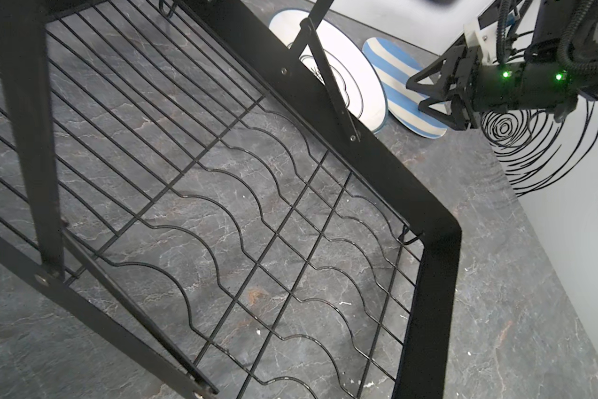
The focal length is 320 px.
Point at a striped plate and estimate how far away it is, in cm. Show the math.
Location: (394, 64)
Edge pixels: (383, 38), (426, 137)
Size in the image = √((426 - 383)² + (137 - 38)²) = 108 px
Real size ≈ 20.0 cm
Depth = focal length · real size / size in the image = 320 · 20.0 / 108 = 59.3 cm
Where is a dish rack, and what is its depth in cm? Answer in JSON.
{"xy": [81, 105], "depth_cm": 25.0}
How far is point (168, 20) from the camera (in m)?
0.332
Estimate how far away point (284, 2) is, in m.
0.477
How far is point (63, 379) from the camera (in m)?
0.190
